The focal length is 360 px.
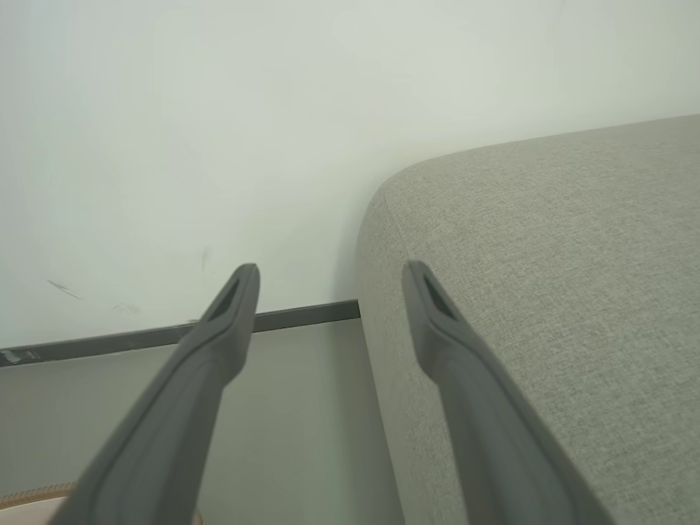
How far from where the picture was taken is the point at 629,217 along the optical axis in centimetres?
25.4

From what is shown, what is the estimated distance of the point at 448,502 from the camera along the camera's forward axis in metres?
0.197

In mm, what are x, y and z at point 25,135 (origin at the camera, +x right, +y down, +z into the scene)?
(-396, -156, 397)

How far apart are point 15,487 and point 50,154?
0.482 metres

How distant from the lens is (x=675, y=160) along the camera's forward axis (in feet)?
0.989

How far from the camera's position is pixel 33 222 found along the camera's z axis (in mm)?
470

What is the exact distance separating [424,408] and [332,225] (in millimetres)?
339

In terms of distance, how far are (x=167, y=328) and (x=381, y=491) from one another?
44.4cm

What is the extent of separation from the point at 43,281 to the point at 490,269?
2.155ft

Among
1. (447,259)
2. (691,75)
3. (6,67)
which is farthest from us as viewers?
(691,75)

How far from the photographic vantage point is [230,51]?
0.373m

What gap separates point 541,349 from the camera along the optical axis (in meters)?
0.201

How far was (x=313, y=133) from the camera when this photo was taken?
1.444 feet

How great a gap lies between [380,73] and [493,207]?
0.704 ft

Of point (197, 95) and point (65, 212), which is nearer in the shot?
point (197, 95)

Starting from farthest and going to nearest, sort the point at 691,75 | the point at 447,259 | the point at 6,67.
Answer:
the point at 691,75, the point at 6,67, the point at 447,259

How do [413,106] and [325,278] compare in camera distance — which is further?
[325,278]

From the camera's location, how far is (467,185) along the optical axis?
32.8 cm

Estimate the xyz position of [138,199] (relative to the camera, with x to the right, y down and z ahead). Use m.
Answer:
(-0.289, -0.087, 0.470)

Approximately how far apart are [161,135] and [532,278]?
1.380 feet

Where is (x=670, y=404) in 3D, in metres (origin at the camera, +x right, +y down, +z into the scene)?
(0.138, 0.061, 0.167)

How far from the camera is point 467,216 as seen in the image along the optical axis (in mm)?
294

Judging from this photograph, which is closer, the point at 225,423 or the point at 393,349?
the point at 393,349
